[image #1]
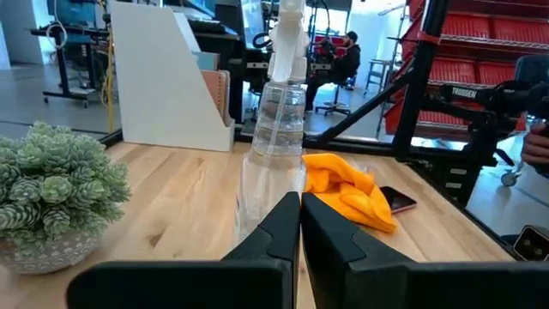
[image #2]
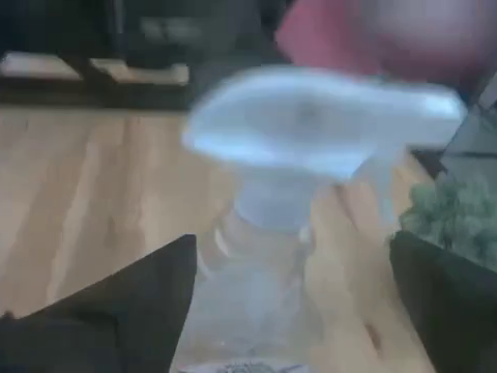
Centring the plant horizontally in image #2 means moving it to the left.
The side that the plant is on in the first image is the left.
